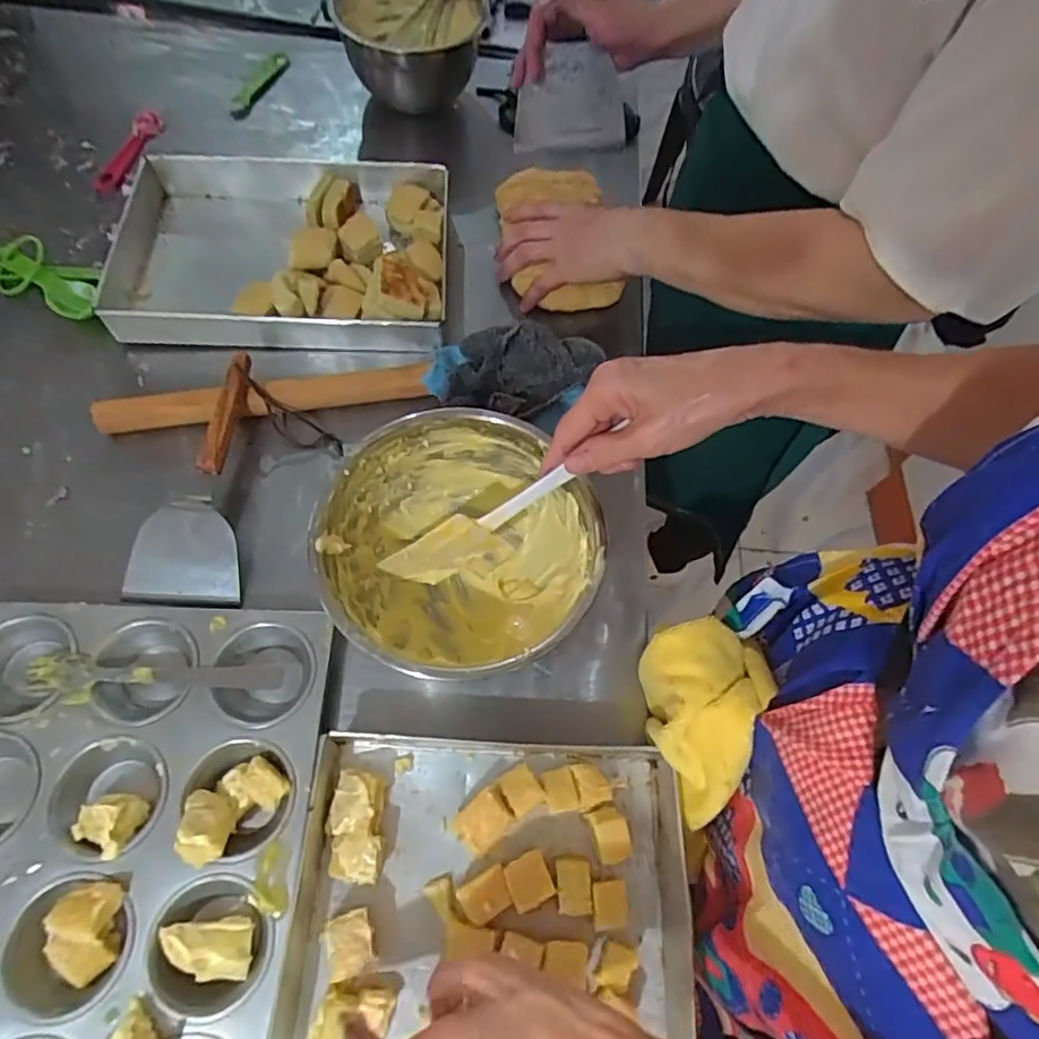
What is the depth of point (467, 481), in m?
0.416
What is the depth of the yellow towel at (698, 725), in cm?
41.6
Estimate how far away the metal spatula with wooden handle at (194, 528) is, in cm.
52.4
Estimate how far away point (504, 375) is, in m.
0.527
